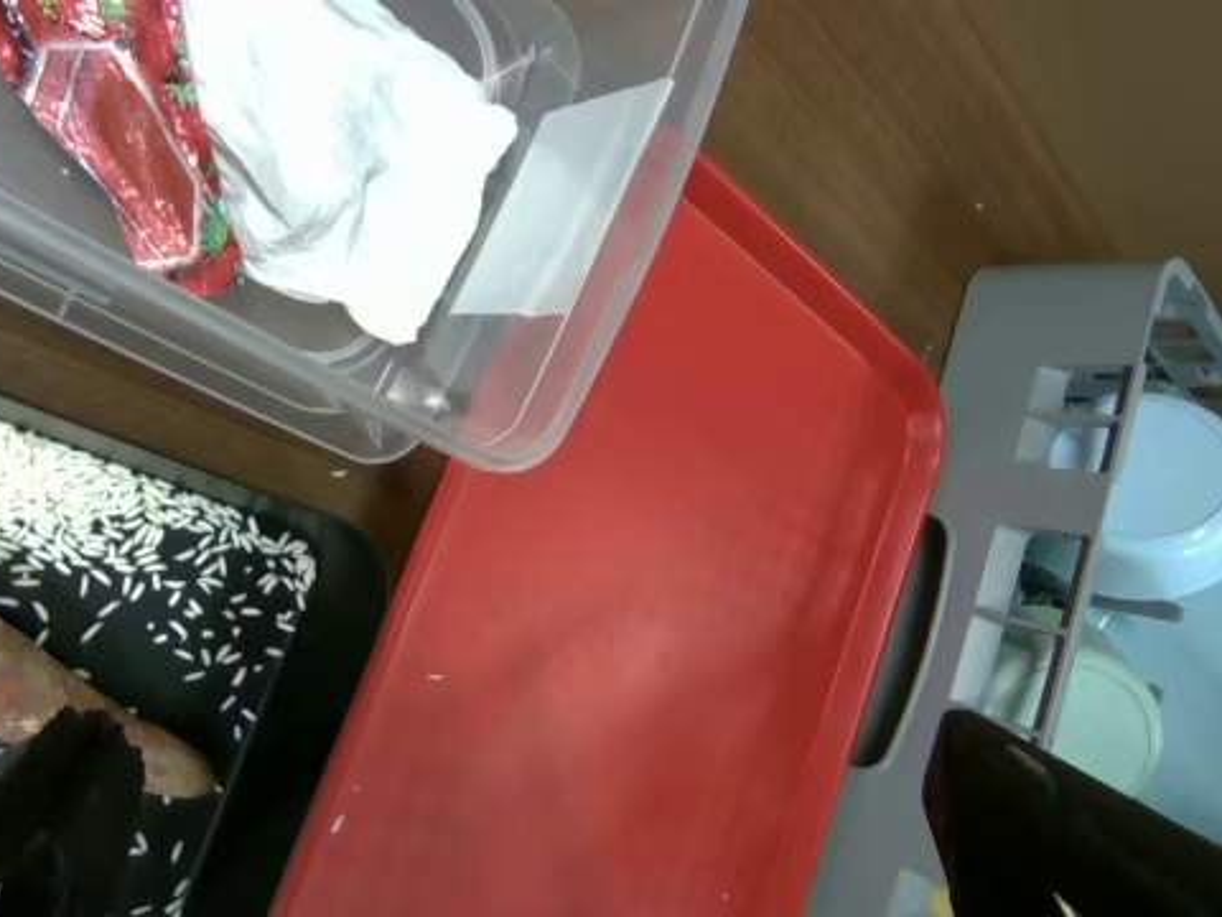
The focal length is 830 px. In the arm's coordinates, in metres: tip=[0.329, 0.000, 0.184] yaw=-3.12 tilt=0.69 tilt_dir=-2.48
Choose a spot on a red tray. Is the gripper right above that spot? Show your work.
Red tray: at (591, 755)
Where the gripper would land: (181, 532)
Gap right in the image: about 0.167 m
Gap up in the image: about -0.112 m
Image right, in the arm's axes = (cos(yaw), sin(yaw)) = (cos(-3.12), sin(-3.12)) = (-1.000, -0.022)
Image up, in the arm's axes = (-sin(yaw), cos(yaw)) = (0.022, -1.000)
Move = gap right * image right + gap up * image up = 0.167 * (-1.000, -0.022) + (-0.112) * (0.022, -1.000) = (-0.169, 0.108) m
Target = tip + move = (0.329, 0.000) + (-0.169, 0.108) = (0.160, 0.108) m
Distance to move = sqrt((-0.169)^2 + 0.108^2) = 0.201 m
Lined up (within 0.02 m)? 0.201 >= 0.02, so no
